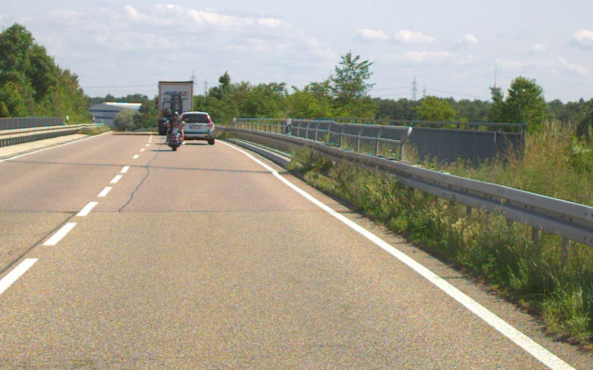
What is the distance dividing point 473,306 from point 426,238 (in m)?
6.43

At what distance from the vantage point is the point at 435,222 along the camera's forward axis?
20.3m

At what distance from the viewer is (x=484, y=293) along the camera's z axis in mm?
15035

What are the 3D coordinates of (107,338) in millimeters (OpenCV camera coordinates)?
(-1289, 1041, 12122)

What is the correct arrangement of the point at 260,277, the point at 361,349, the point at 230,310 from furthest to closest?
the point at 260,277
the point at 230,310
the point at 361,349

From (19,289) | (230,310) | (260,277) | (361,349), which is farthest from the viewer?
(260,277)

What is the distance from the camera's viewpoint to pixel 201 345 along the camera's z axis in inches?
466

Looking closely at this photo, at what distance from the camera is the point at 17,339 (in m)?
12.1

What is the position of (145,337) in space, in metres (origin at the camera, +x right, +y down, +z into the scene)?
(-1.03, 1.04, 12.16)

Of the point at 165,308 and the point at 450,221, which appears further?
the point at 450,221

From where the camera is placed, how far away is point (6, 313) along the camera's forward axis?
13.6 m

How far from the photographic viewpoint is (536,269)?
14211 millimetres

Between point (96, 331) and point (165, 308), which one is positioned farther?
point (165, 308)

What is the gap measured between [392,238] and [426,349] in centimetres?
994

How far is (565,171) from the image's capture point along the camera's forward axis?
3002cm

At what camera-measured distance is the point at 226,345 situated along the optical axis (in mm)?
11880

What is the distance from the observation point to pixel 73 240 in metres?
21.1

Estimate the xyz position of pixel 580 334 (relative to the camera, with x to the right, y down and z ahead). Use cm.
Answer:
(189, 98, 1184)

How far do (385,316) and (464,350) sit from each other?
6.36 ft

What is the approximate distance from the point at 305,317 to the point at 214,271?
3.91 meters

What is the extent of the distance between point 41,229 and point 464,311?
1060 cm

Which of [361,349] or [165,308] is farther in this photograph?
[165,308]

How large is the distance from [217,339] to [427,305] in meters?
2.58
